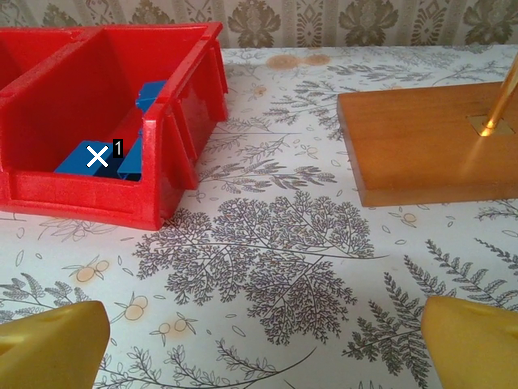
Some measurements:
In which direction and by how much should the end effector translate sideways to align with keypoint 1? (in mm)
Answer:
120 left
